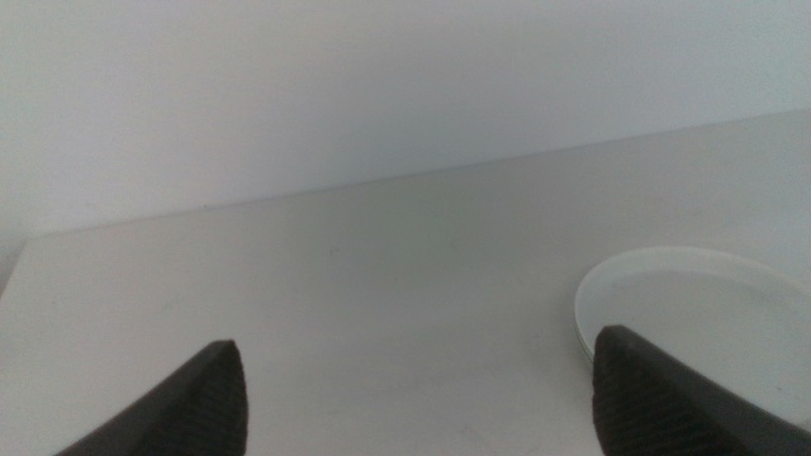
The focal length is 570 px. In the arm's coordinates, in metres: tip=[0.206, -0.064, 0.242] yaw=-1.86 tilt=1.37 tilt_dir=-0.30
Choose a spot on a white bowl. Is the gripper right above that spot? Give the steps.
White bowl: pixel (710, 317)
Going straight down, the gripper lands: below the picture
Offset right in the picture ≈ 0.245 m
Offset up in the picture ≈ 0.269 m
Picture right, in the arm's axes = (cos(yaw), sin(yaw)) = (cos(-1.86), sin(-1.86)) = (-0.285, -0.958)
Picture up, in the arm's axes = (-sin(yaw), cos(yaw)) = (0.958, -0.285)
Move = offset right × picture right + offset up × picture up = 0.245 × (-0.285, -0.958) + 0.269 × (0.958, -0.285) = (0.188, -0.311) m
New position = tip + move = (0.206, -0.064) + (0.188, -0.311) = (0.394, -0.375) m
Distance to move = √(0.188² + (-0.311)²) = 0.363 m
Lined up (within 0.02 m)? 0.363 ≥ 0.02, so no
